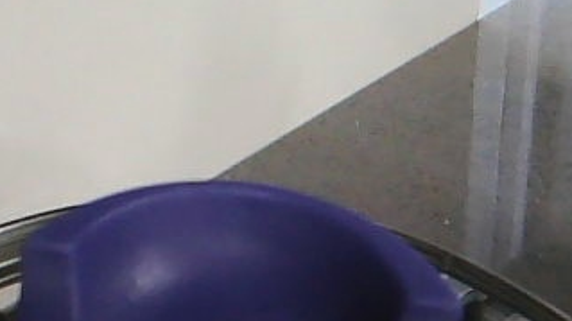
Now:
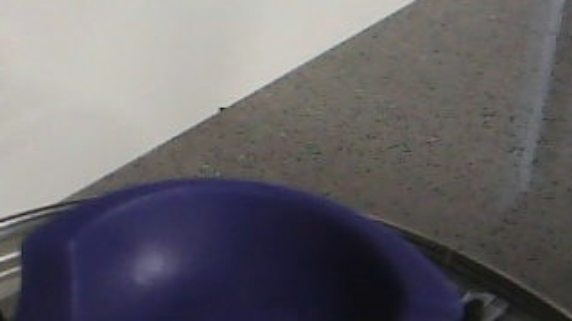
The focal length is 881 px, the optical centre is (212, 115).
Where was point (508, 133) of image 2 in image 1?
[436, 199]
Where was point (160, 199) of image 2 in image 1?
moved
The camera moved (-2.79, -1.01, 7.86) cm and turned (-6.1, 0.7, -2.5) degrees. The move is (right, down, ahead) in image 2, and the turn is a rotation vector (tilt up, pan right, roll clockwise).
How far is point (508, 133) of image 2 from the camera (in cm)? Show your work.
Same point in image 1: (436, 199)
Lens distortion: small
Without the rotation = (436, 199) rotated by (6.1, -0.7, 2.5) degrees = (422, 114)
Shift in x = 422 - 508 = -86 px
Pixels from centre = 422 - 212 = 210 px
Depth = (focal length * move right - pixels from centre * move ahead) / shift = (881 * (-2.79) - 210 * 7.86) / (-86) = (-2457.99 - 1650.6) / (-86) = -4108.59 / (-86) = 47.8 cm
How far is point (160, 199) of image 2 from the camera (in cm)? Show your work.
Same point in image 1: it moved, so can't triangulate
Depth by eye ≈ 11.3 cm
